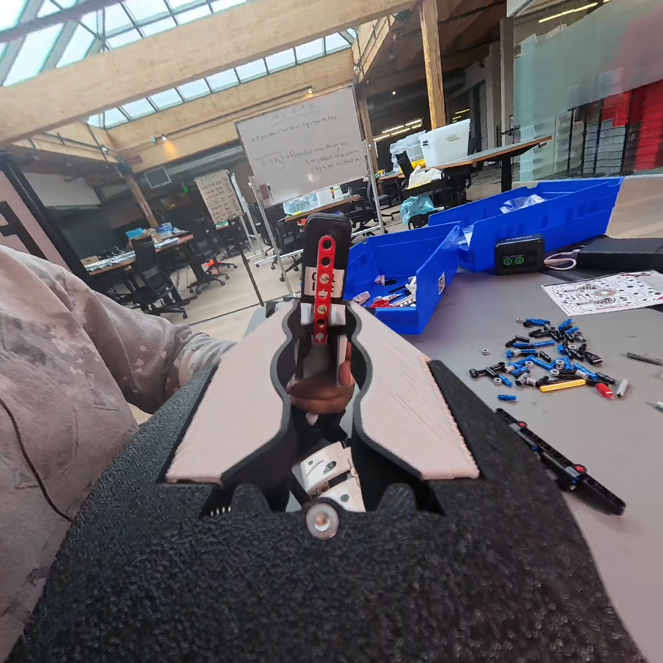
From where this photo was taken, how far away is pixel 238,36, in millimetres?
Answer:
4091 mm
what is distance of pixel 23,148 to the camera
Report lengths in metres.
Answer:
4.630 m
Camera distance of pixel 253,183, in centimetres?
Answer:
228.2 cm
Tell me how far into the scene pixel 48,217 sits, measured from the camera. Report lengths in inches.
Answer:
23.1 in
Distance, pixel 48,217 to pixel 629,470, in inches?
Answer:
36.7 in
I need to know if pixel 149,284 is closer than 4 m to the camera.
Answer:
Yes
